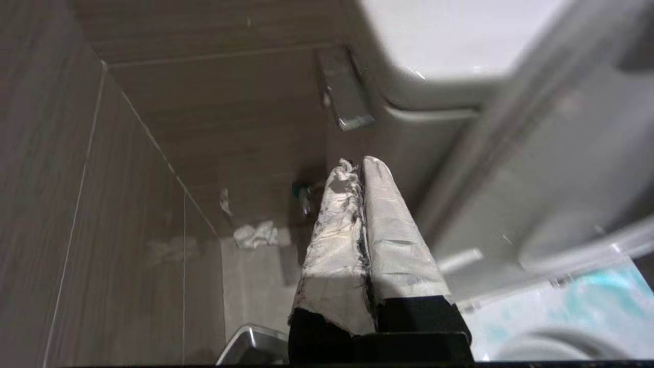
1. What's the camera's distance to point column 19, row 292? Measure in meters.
It's about 0.259m away.
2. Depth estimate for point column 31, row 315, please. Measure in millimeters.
That's 265mm.
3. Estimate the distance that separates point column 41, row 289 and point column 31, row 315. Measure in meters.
roughly 0.022m
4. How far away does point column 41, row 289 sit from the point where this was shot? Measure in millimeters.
I'd say 279mm.
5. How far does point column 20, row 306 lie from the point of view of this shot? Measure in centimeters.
The camera is 25.7cm from point column 20, row 306.
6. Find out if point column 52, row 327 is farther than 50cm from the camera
No.
